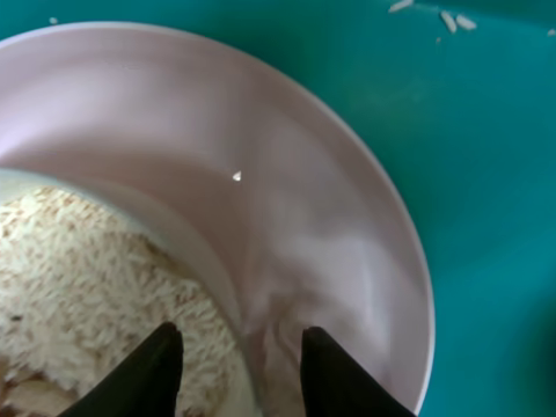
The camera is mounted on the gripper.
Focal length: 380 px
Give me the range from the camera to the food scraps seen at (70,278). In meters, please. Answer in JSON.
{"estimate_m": 0.111}
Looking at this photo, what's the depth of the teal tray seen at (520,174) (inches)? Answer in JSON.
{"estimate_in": 4.7}
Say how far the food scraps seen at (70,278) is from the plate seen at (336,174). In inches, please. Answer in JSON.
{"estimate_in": 3.5}
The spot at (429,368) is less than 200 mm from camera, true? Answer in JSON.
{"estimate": true}
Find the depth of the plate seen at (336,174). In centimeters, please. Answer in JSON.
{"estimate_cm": 11.6}
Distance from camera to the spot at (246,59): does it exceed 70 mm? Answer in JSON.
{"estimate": true}
